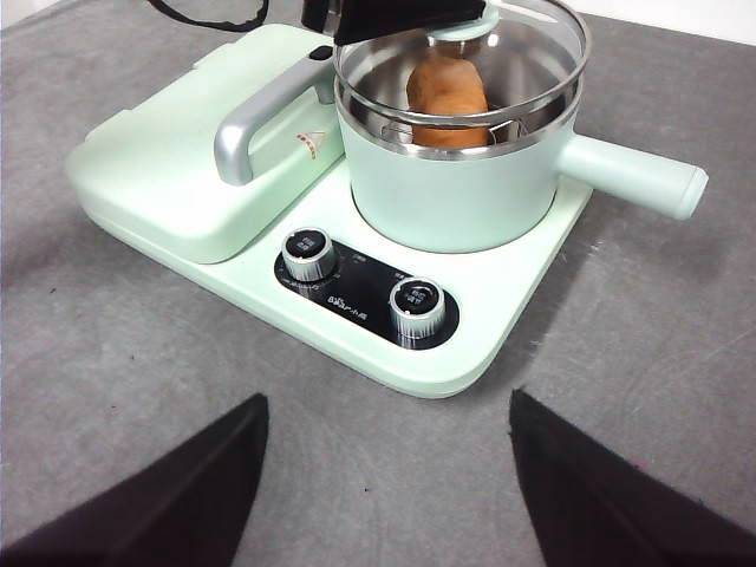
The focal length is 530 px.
- the orange-brown oval potato at (448, 99) L/R of the gripper: Right.
- gripper advance needed to reach the orange-brown oval potato at (448, 99): 24.9 cm.
